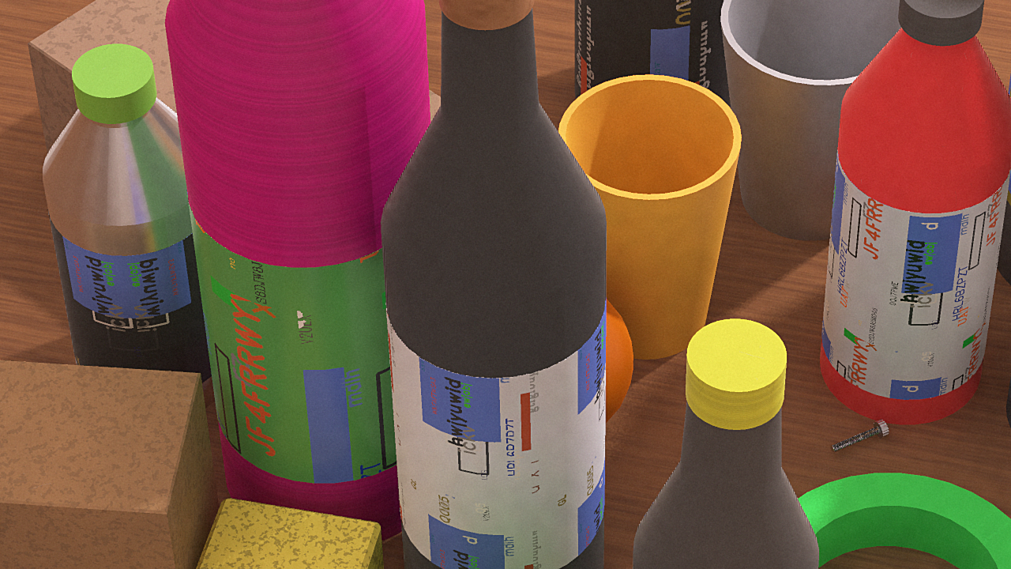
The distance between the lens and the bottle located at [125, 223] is 1098 mm.
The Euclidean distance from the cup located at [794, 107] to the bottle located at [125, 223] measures 273 mm.
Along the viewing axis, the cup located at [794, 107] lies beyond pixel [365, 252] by 155 mm.
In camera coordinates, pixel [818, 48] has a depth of 1245 mm.
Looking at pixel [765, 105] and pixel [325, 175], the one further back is pixel [765, 105].
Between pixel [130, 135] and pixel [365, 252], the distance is 122 mm.
